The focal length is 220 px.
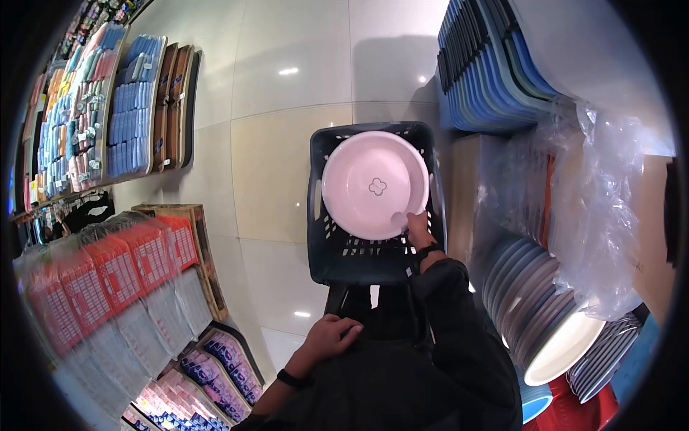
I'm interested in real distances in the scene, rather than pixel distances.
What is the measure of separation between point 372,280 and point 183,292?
4.410 ft

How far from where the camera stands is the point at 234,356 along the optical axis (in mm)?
1408

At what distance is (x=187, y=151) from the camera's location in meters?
1.223

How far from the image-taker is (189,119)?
1153mm

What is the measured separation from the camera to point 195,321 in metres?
1.201

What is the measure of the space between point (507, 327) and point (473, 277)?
336 millimetres

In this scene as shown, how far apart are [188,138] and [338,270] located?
4.566ft

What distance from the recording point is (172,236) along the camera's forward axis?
3.530 feet

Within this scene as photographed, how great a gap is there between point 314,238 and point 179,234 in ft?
3.658

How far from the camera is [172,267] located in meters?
1.038

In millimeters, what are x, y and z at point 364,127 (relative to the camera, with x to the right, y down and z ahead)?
(60, -266, 653)

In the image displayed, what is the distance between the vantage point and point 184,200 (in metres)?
1.384

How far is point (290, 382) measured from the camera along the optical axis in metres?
0.319

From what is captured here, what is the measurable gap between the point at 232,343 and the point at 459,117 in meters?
2.108

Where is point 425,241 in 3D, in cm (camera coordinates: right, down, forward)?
(19.7, 7.0, 51.1)

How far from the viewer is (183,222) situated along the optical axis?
1178 millimetres

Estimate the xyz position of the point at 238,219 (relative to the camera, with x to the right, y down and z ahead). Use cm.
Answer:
(-69.4, 4.3, 131.5)

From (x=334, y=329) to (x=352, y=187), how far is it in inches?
19.82
